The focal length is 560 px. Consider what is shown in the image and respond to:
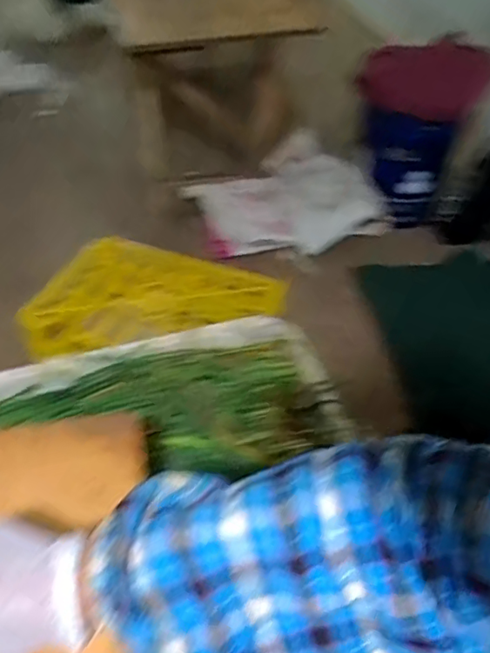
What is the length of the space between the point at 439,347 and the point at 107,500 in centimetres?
139.6

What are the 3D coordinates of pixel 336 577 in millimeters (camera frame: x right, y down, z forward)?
(51, 141, 308)

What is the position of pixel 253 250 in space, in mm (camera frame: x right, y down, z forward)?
(25, -221, 1663)

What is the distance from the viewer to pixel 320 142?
1.860m

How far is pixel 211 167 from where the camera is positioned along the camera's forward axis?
168.1 cm

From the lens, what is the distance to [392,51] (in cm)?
128.2

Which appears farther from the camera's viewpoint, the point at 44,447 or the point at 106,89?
the point at 106,89

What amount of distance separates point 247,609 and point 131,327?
0.967 metres

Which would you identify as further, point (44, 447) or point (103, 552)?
point (44, 447)

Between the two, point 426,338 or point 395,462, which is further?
point 426,338

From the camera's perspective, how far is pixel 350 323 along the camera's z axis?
64.22 inches

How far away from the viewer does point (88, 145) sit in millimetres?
2115

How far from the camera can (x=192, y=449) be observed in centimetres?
72.0

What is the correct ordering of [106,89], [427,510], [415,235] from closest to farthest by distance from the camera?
1. [427,510]
2. [415,235]
3. [106,89]

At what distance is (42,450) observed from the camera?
0.456 metres

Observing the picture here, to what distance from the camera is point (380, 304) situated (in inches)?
64.48

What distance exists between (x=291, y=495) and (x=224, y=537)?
0.046 meters

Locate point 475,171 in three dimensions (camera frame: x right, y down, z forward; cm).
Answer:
(68.7, -46.0, 172.0)

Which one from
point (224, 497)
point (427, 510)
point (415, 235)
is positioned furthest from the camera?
point (415, 235)

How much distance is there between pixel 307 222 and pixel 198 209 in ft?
1.025

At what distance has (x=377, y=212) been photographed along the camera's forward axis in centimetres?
165.8

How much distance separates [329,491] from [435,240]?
1.593 m

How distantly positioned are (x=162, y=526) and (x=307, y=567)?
8.6 centimetres
